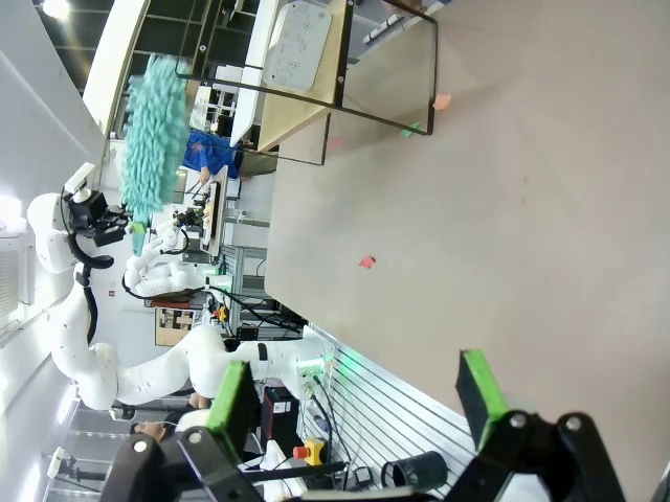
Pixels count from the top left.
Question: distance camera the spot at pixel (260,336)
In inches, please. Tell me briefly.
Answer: 98.4 inches, roughly.

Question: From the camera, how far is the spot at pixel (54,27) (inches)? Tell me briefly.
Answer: The spot at pixel (54,27) sits about 125.4 inches away.

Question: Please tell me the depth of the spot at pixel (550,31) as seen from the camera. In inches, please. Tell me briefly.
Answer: Roughly 12.7 inches.

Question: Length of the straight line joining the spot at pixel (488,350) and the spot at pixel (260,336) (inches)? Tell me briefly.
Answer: About 88.8 inches.

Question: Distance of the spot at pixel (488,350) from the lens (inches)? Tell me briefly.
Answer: Roughly 15.6 inches from the viewpoint.

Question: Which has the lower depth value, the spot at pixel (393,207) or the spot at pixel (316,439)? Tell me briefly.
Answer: The spot at pixel (393,207) is in front.

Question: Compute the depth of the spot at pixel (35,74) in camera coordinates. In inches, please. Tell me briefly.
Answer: I'd say 86.3 inches.

